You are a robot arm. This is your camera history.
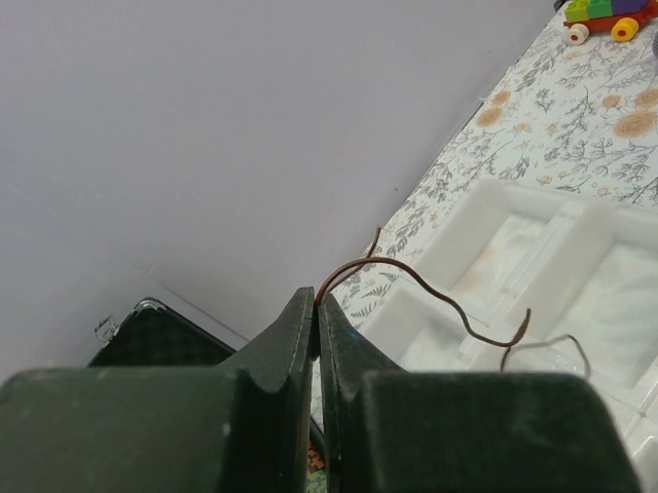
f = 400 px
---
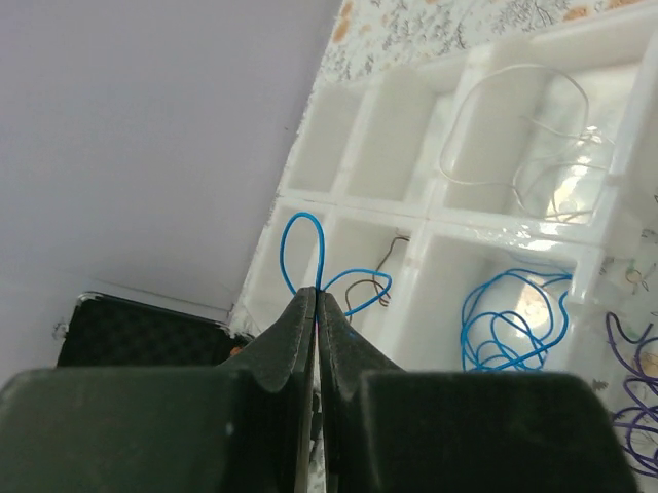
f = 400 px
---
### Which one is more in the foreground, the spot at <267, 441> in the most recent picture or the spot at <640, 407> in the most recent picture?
The spot at <267, 441> in the most recent picture.

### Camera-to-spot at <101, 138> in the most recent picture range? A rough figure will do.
0.55 meters.

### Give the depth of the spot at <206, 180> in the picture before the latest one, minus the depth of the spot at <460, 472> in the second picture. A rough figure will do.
0.48 meters.

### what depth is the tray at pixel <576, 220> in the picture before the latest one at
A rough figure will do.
0.35 meters.

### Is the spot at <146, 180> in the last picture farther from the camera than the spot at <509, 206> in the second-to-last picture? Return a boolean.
True

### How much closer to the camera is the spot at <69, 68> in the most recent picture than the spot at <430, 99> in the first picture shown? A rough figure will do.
0.11 meters.

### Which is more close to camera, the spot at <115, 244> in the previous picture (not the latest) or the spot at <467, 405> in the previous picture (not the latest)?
The spot at <467, 405> in the previous picture (not the latest).

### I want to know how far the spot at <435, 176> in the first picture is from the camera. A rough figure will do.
0.62 meters.

